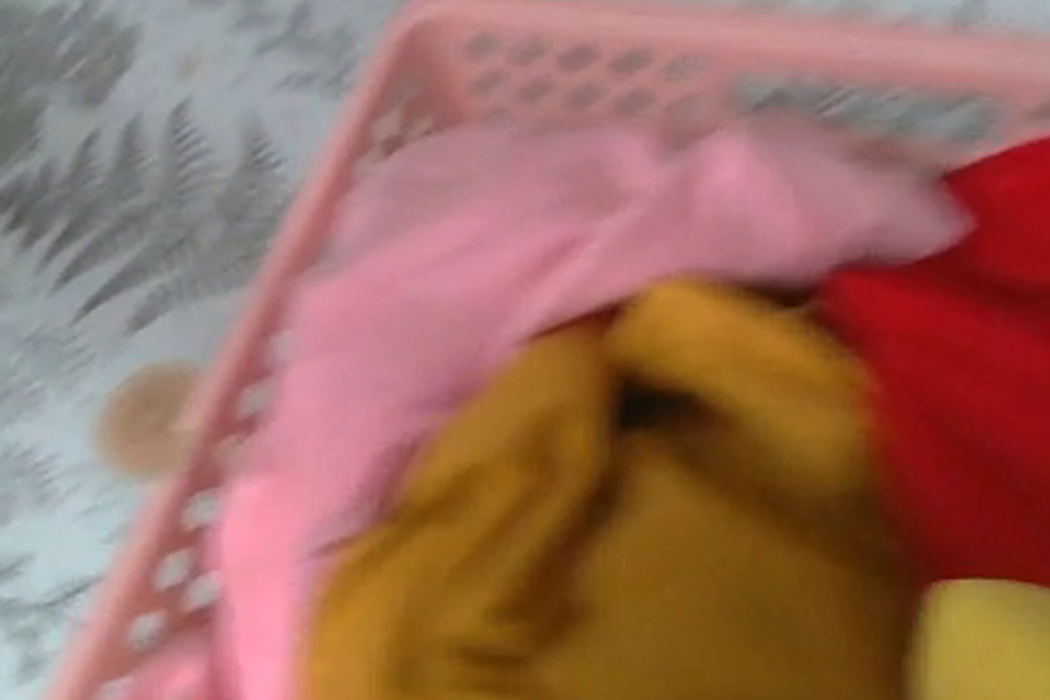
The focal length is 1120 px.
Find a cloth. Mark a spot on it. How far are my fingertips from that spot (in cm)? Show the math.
Where the fingertips would meet: pixel (418, 641), depth ≈ 9.3 cm
Cloth: pixel (603, 681), depth ≈ 17.0 cm
Ahead = object depth − fingertip depth = 17.0 − 9.3 = 7.7 cm
Right of the fingertips ≈ 2.9 cm
Down from the fingertips ≈ 3.5 cm
Total distance = √(ahead² + right² + down²) = √(7.7² + 2.9² + 3.5²) = 8.9 cm
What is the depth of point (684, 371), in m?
0.199
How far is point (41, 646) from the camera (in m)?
0.322
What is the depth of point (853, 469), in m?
0.180
